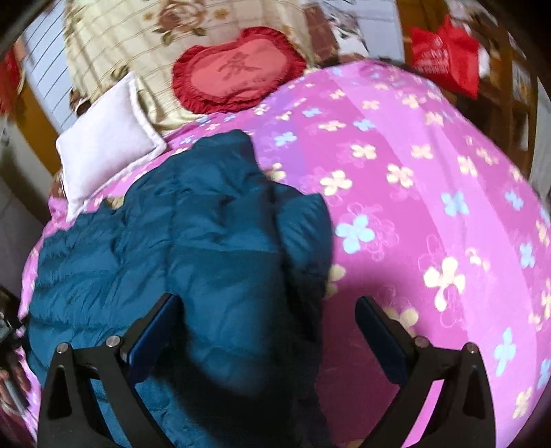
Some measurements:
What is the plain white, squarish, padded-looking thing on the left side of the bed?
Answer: It looks like a small white cushion or pillow.
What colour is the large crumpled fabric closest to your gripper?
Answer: Dark teal blue.
Tell me if the red heart cushion at (238, 72) is nearer to the camera than 8.3 inches. (yes/no)
Answer: No
If you measured straight from the spot at (111, 111) to the red heart cushion at (238, 72) with a ruler, what would you get? Measure in inches. Roughly is fine.
Answer: 17 inches
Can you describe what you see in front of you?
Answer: I see a bed or similar surface covered with a bright floral sheet, with a large crumpled piece of shiny fabric lying across it. Behind that are a couple of cushions and some patterned cloth, with more household items in the background. The dark fingers of my gripper reach in from the bottom of the view.
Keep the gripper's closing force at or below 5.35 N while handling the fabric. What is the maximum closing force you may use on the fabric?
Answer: I may use a closing force of at most 5.35 N.
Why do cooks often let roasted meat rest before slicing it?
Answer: Resting lets the juices settle back into the meat, so less runs out when it is cut.
